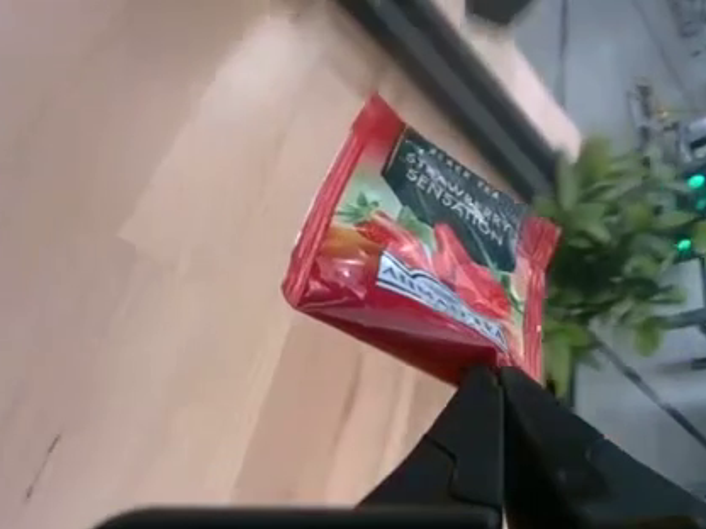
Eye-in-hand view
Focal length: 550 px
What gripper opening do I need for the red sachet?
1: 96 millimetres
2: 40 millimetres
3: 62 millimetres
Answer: 3
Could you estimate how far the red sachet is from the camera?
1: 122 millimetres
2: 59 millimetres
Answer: 1
